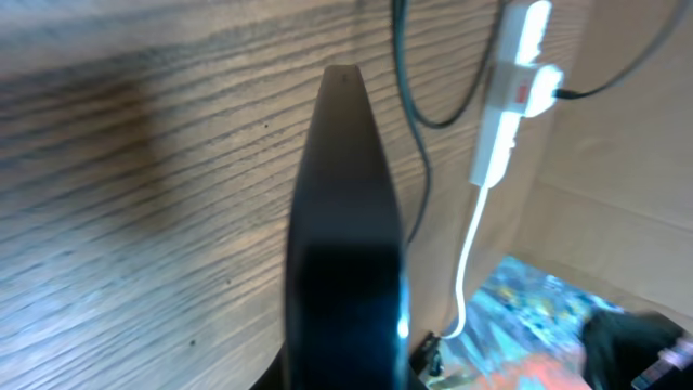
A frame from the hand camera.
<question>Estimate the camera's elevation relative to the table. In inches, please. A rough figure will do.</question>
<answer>The camera is at 6 in.</answer>
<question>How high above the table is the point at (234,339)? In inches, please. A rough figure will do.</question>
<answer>Its height is 0 in.</answer>
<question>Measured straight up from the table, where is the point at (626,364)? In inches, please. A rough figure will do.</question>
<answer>Its height is 7 in.</answer>
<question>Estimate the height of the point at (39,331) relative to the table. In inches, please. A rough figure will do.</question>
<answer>Its height is 0 in.</answer>
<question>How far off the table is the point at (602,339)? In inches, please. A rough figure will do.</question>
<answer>It's 7 in up.</answer>
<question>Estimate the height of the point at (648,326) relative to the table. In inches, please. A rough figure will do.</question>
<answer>It's 8 in up.</answer>
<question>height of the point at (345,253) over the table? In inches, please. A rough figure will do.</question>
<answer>It's 5 in up.</answer>
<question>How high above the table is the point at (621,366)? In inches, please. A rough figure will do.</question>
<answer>Its height is 7 in.</answer>
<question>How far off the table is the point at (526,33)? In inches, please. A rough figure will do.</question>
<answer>It's 1 in up.</answer>
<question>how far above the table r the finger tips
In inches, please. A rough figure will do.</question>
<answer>I'd estimate 4 in.</answer>
